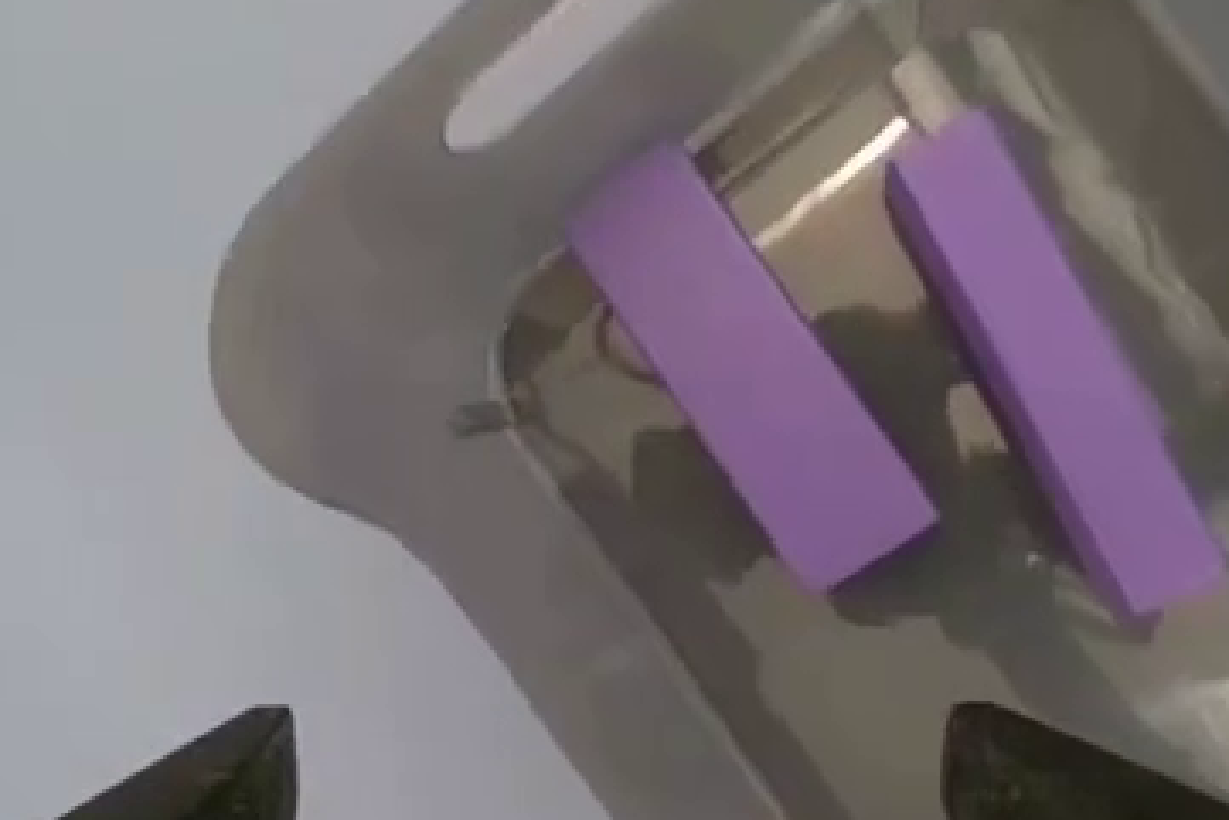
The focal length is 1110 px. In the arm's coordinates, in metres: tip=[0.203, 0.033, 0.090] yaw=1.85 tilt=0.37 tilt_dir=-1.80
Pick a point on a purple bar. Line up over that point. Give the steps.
Purple bar: pixel (788, 430)
Going straight down, the gripper lands at: (744, 566)
Gap right in the picture ≈ 0.008 m
Gap up in the picture ≈ 0.026 m
Picture right, in the arm's axes = (cos(yaw), sin(yaw)) = (cos(1.85), sin(1.85)) = (-0.276, 0.961)
Picture up, in the arm's axes = (-sin(yaw), cos(yaw)) = (-0.961, -0.276)
Move = gap right · picture right + gap up · picture up = 0.008 · (-0.276, 0.961) + 0.026 · (-0.961, -0.276) = (-0.027, 0.001) m
Target = tip + move = (0.203, 0.033) + (-0.027, 0.001) = (0.176, 0.034) m
Length of the move = √((-0.027)² + 0.001²) = 0.027 m
Lined up before moving (within 0.02 m)? 0.027 ≥ 0.02, so no
